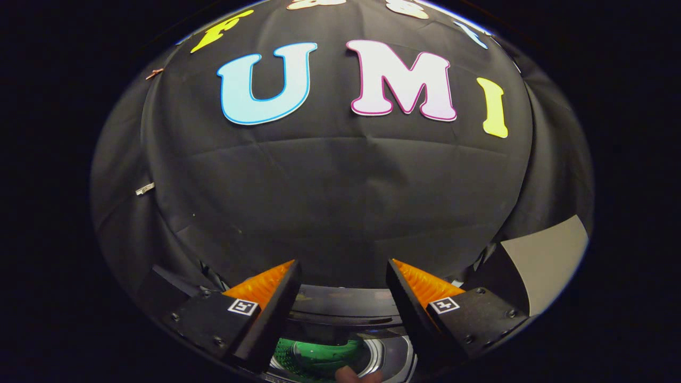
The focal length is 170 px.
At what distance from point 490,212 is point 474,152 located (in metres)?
0.39

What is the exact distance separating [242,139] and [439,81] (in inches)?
25.41

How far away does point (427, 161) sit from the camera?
0.50 metres

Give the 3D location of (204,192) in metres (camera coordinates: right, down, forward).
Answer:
(-0.515, -0.027, 0.483)

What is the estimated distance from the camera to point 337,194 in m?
0.53

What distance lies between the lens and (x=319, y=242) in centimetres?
61.3

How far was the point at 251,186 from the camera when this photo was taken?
1.623ft

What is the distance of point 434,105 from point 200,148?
30.23 inches

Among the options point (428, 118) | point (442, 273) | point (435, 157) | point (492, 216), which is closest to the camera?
point (428, 118)

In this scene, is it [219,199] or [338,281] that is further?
[338,281]

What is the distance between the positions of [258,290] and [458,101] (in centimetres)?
69.1

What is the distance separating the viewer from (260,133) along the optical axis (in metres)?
0.42

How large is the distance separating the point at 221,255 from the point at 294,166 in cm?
62.5

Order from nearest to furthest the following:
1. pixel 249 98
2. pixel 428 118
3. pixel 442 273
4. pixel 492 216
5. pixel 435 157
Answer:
1. pixel 249 98
2. pixel 428 118
3. pixel 435 157
4. pixel 492 216
5. pixel 442 273

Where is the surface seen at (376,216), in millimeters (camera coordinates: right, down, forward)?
(105, 70, 575)

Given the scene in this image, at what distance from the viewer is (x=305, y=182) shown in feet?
1.65

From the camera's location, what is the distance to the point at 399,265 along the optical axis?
139 millimetres

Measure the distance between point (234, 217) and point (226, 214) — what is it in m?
0.04

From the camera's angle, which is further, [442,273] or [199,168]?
[442,273]

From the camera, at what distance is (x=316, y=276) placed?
2.333 ft

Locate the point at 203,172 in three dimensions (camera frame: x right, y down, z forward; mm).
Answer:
(-489, -105, 448)

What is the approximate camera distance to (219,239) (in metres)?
0.59

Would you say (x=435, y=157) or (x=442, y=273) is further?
(x=442, y=273)
